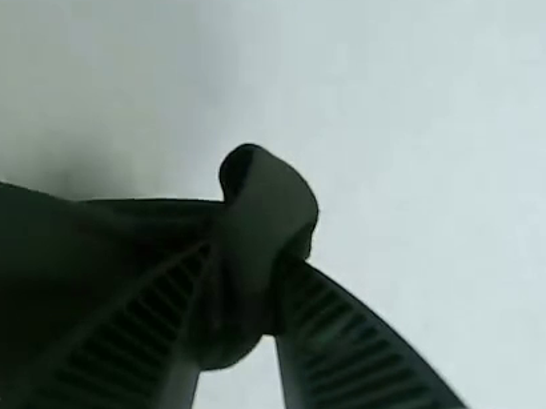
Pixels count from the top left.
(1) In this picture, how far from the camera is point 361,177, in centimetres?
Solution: Close to 17.7cm.
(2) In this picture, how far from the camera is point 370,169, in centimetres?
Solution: Close to 17.7cm.
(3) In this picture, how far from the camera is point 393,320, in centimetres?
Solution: Close to 18.2cm.
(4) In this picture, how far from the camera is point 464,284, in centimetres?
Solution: Close to 18.2cm.
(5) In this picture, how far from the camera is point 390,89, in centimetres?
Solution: Close to 17.6cm.
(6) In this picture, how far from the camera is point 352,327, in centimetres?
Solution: Close to 10.3cm.
